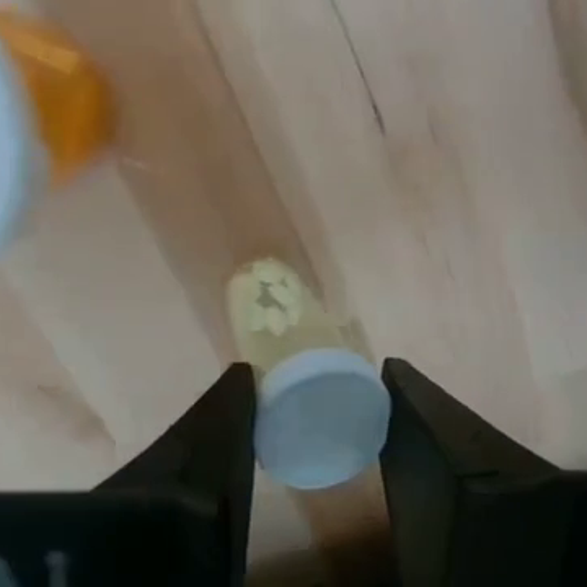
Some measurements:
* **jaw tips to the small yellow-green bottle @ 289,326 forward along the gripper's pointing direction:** 1 cm
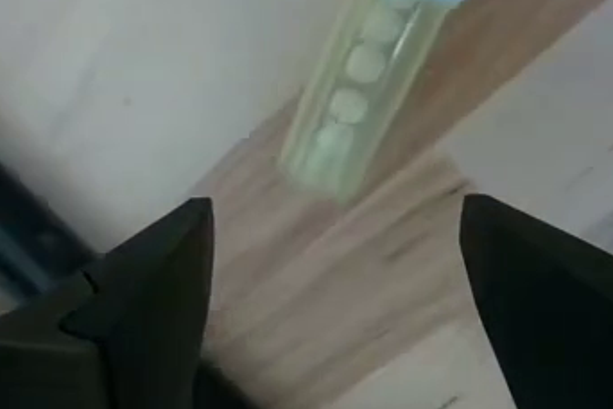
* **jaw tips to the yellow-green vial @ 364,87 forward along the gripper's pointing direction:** 5 cm
